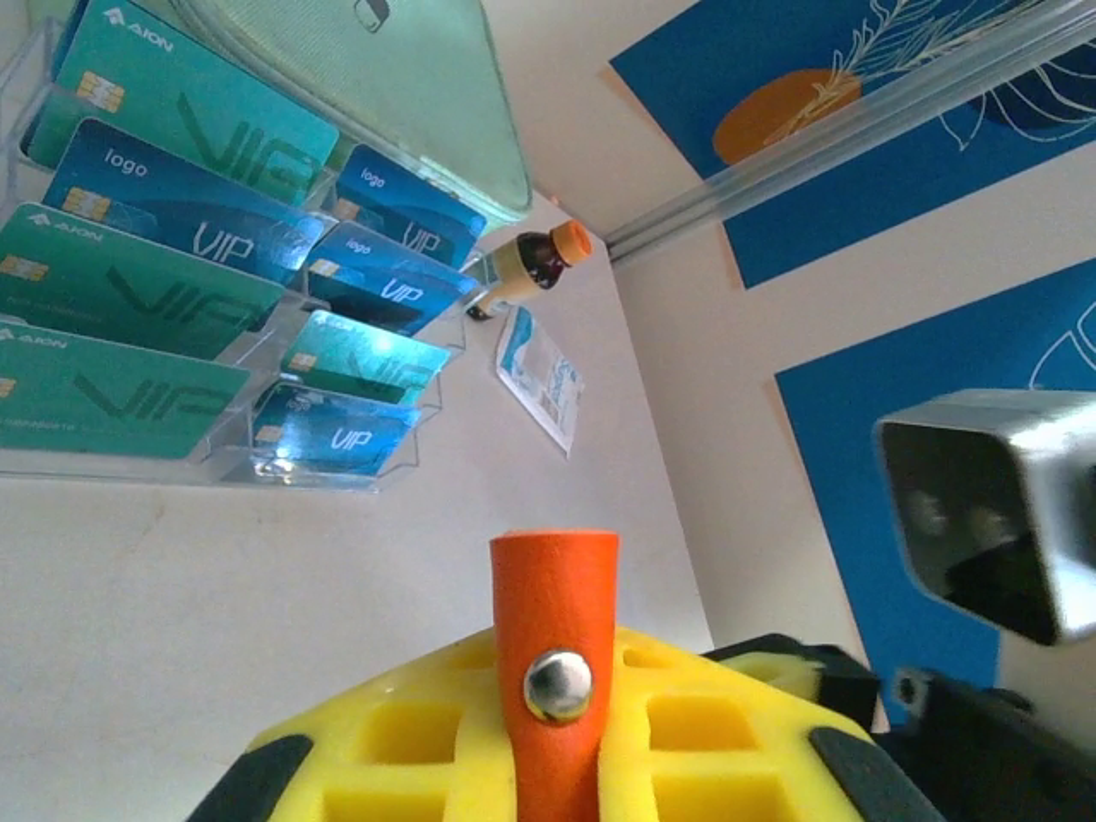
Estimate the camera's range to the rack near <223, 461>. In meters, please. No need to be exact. 0.29 m
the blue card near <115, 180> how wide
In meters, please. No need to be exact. 0.03 m
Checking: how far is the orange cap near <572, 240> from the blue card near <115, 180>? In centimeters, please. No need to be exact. 31 cm
